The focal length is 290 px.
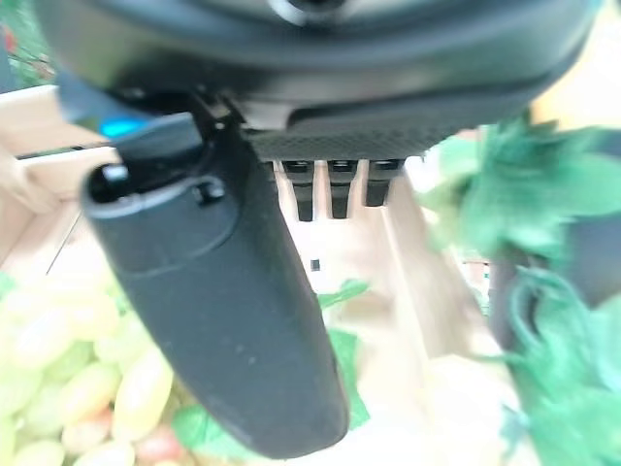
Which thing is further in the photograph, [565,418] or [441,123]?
[565,418]

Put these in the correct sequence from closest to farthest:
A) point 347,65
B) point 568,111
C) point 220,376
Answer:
point 347,65 → point 220,376 → point 568,111

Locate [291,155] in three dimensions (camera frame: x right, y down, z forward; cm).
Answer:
(-0.5, -2.5, 8.5)

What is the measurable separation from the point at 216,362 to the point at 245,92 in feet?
0.185

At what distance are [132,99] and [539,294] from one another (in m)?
0.131

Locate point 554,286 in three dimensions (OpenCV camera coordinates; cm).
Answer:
(8.5, 1.6, 10.0)

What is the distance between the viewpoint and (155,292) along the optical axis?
57 millimetres

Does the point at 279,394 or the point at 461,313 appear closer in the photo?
the point at 279,394

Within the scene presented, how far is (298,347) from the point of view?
0.073m

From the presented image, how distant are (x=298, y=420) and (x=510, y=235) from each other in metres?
0.091

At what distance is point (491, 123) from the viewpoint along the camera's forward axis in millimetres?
61

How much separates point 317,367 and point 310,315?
16 mm

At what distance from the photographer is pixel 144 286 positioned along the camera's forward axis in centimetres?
5.6

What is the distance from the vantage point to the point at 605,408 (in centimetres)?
12.8

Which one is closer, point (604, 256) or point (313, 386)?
point (313, 386)

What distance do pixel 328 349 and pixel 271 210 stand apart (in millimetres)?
45

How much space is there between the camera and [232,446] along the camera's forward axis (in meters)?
0.165

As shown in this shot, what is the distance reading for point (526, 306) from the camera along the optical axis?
106mm

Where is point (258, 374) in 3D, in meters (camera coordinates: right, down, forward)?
(-0.012, 0.032, 0.071)

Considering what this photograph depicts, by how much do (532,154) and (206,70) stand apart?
9.4 centimetres

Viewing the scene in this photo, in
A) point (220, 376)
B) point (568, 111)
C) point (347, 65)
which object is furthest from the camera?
point (568, 111)

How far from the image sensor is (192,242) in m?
0.053

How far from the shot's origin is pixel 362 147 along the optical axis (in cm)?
7.8
